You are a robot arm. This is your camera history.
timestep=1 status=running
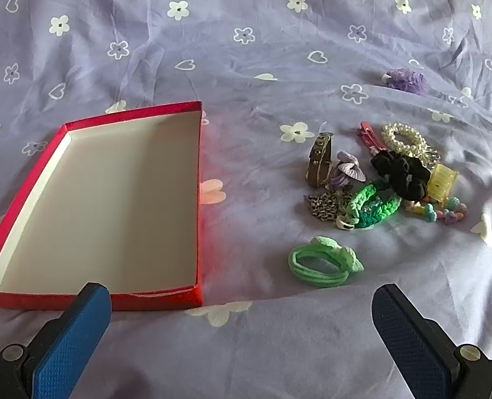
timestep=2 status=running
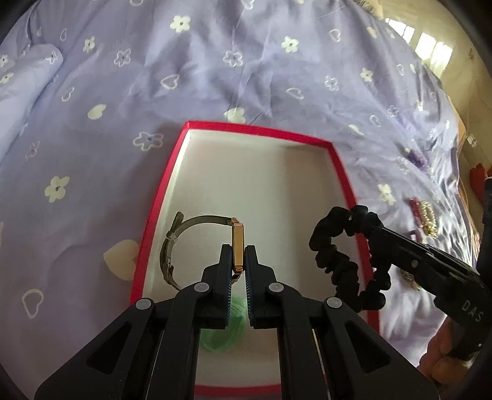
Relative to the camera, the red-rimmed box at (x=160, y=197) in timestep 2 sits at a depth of seventeen centimetres.
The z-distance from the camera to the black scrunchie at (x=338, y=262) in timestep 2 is twelve centimetres.
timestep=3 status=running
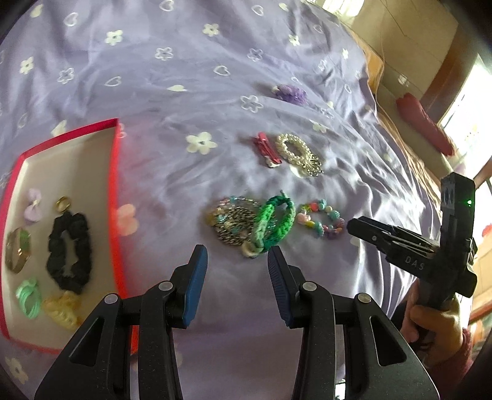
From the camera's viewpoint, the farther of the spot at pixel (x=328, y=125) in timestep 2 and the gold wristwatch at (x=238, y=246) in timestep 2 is the spot at pixel (x=328, y=125) in timestep 2.
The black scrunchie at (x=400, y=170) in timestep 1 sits twenty-eight centimetres from the camera.
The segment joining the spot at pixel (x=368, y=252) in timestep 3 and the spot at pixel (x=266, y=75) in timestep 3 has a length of forty-six centimetres.
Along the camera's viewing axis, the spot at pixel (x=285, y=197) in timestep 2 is twenty-one centimetres out.
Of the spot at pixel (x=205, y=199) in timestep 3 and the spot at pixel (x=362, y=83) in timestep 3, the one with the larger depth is the spot at pixel (x=362, y=83) in timestep 3.
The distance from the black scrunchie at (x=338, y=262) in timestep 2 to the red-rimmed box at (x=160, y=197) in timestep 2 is sixteen centimetres.
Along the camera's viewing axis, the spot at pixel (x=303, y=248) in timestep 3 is twenty centimetres out.
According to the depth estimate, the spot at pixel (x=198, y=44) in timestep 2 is twenty-eight centimetres from the camera.
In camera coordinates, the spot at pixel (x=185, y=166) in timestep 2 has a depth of twenty-two centimetres.
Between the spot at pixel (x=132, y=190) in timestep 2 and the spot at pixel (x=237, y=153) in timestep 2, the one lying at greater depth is the spot at pixel (x=237, y=153) in timestep 2.
